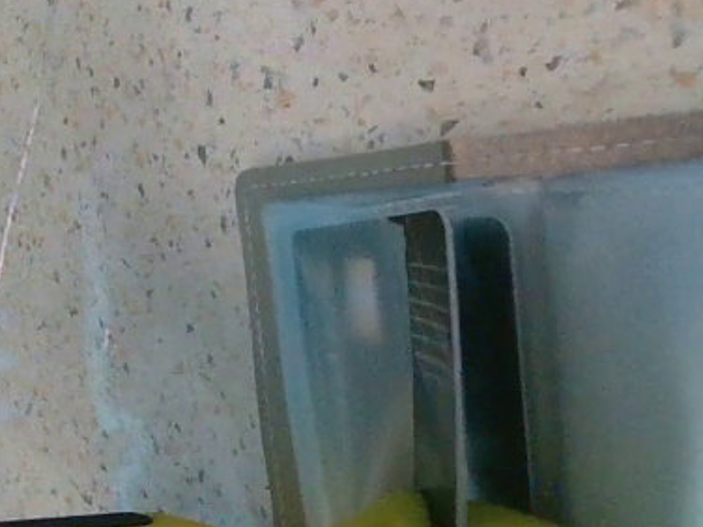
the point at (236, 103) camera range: 5.9 inches
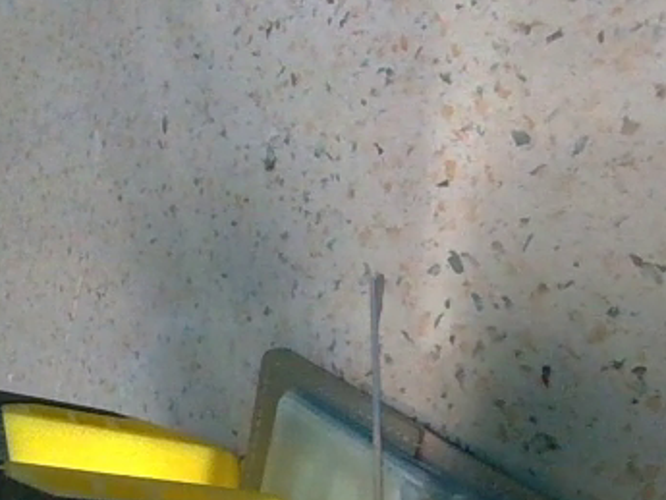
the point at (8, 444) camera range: 7.3 inches
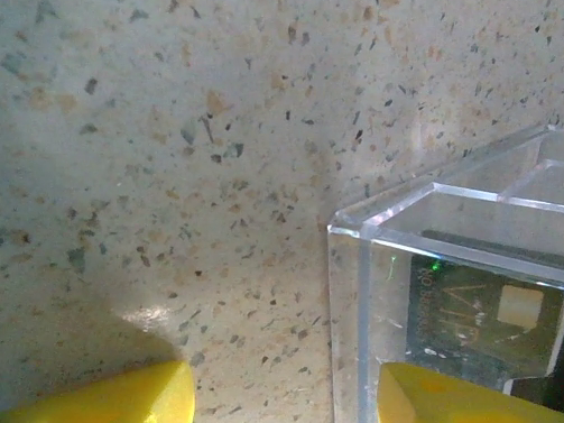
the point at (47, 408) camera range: 2.6 inches
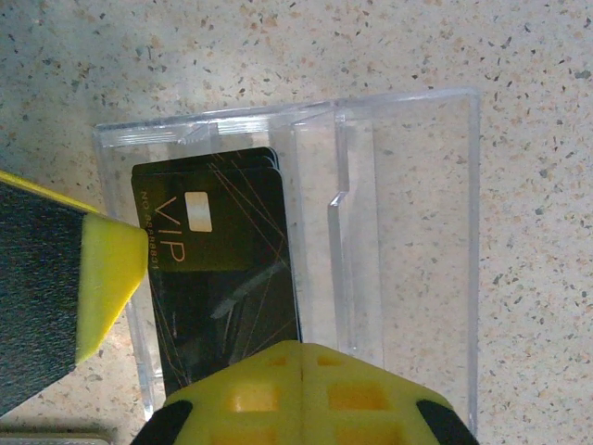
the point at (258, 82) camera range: 5.6 inches
